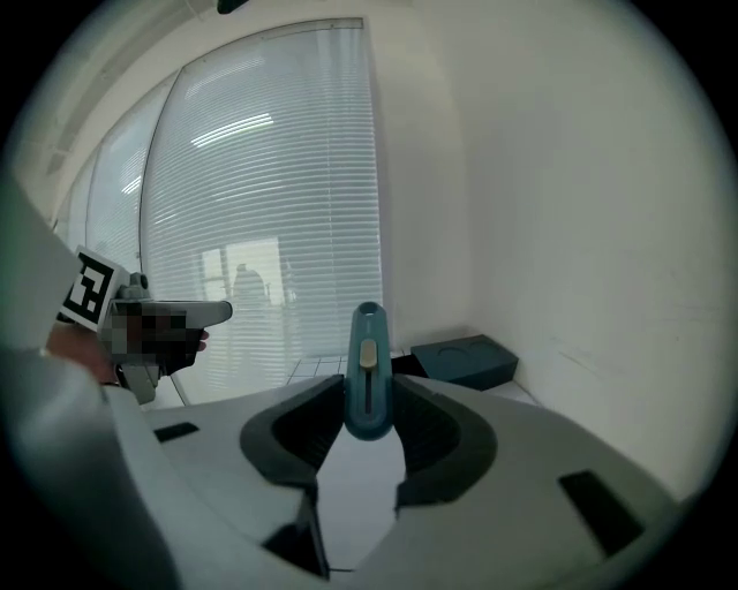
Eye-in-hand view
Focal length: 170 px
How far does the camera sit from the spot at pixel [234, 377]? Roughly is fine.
approximately 0.57 m

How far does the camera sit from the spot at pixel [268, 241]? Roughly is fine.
approximately 0.49 m

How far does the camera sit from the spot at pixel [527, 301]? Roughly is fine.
approximately 0.31 m

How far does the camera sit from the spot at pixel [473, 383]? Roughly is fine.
approximately 0.32 m

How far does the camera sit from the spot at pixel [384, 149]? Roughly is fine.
approximately 0.44 m

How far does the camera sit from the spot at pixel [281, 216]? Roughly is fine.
approximately 0.48 m

